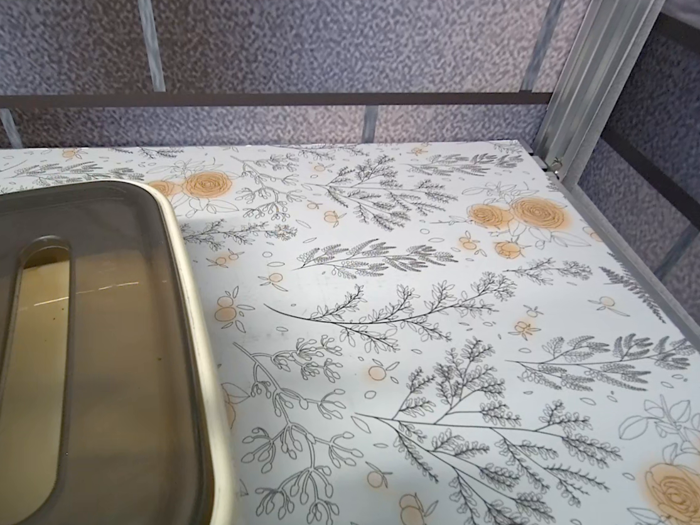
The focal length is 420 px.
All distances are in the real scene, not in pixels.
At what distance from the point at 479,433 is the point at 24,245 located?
0.741ft

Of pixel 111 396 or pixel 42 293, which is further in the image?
pixel 42 293

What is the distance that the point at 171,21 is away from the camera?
0.38 m

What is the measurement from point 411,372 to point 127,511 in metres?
0.16

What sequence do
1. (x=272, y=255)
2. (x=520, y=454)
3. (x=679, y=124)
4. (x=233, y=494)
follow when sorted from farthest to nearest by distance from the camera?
(x=679, y=124) → (x=272, y=255) → (x=520, y=454) → (x=233, y=494)

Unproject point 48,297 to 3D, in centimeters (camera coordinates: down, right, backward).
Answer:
(1.3, -11.9, -14.9)

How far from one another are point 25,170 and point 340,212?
0.27m

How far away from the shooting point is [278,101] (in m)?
0.43

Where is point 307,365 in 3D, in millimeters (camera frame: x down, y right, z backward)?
(53, -24, -225)

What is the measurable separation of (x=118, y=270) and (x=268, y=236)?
146 mm

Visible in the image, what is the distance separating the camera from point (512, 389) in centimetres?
23.2

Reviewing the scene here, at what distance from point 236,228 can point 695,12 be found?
1.248 feet

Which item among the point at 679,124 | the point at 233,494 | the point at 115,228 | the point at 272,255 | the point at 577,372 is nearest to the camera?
the point at 233,494

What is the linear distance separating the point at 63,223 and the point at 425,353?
0.645 feet

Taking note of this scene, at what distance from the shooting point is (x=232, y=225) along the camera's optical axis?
1.012 feet

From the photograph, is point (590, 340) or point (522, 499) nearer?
point (522, 499)

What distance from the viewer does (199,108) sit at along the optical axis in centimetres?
41.9

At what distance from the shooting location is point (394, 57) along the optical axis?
17.11 inches

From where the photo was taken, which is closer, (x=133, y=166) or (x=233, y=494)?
(x=233, y=494)

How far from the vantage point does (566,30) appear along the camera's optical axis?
453mm

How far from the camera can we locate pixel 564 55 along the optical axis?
18.32 inches

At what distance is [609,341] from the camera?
10.49 inches

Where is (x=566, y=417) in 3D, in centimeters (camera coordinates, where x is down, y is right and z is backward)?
(7.4, 10.7, -22.4)
